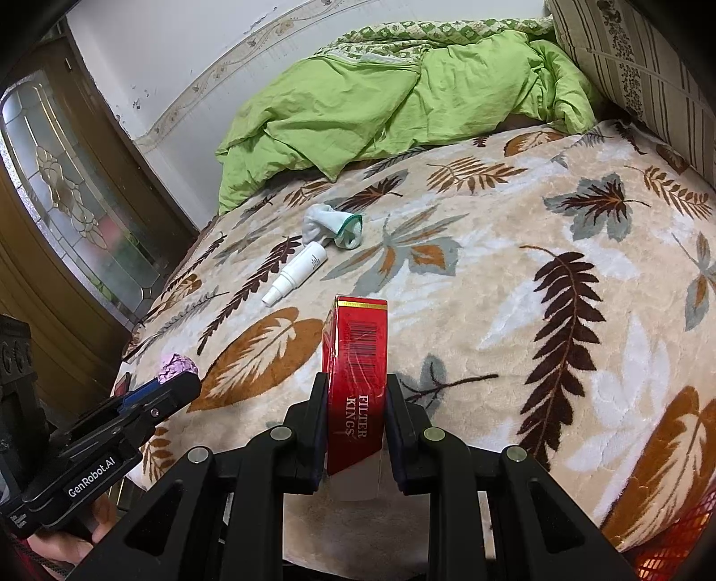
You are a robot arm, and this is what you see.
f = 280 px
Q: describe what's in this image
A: A black gripper holds a red cigarette pack over a bed with a leaf-patterned cover, with a white tube, a balled-up cloth and a green blanket further back.
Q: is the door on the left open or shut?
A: looks shut
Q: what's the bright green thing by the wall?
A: a blanket or quilt
Q: What is the depth separation between the glossy red cigarette pack near (356, 358) and the spot at (202, 110), the farther of the two? Round it.
A: 65 cm
